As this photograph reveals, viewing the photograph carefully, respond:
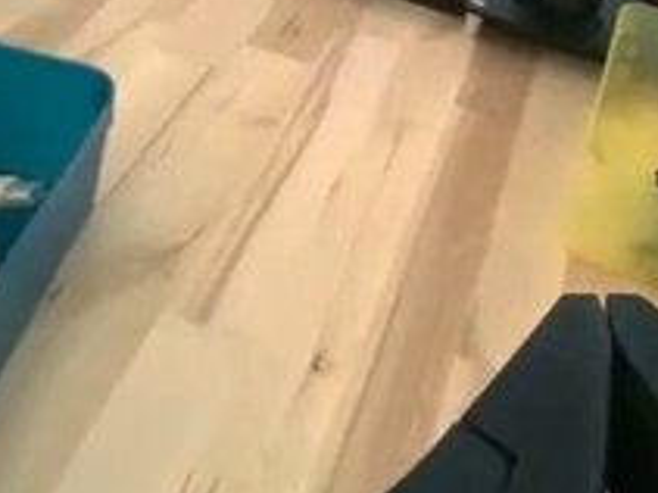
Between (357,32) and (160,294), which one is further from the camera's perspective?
(357,32)

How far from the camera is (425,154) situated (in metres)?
0.584

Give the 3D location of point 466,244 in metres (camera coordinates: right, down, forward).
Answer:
(0.074, -0.001, 0.535)

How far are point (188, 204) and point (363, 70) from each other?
165 mm

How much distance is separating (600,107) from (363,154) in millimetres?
168

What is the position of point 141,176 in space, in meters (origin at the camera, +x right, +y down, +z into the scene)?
(-0.092, -0.037, 0.538)

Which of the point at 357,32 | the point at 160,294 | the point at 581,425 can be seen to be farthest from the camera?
the point at 357,32

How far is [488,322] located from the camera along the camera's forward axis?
0.496m

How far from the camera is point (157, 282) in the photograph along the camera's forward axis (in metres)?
0.488

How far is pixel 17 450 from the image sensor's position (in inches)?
16.48

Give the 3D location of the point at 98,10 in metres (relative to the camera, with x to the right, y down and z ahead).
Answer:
(-0.136, -0.142, 0.632)

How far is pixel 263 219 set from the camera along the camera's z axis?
0.528 m

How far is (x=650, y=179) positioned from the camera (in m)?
0.596

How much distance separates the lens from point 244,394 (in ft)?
1.476

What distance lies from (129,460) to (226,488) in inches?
1.54

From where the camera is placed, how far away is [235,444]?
43.2 cm

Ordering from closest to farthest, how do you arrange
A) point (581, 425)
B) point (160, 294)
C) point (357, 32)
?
point (581, 425)
point (160, 294)
point (357, 32)

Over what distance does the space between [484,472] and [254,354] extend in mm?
401

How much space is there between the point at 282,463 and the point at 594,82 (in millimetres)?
363

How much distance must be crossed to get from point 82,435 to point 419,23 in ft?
1.227

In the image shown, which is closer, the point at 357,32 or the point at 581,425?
the point at 581,425

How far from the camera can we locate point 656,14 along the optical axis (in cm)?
62.5
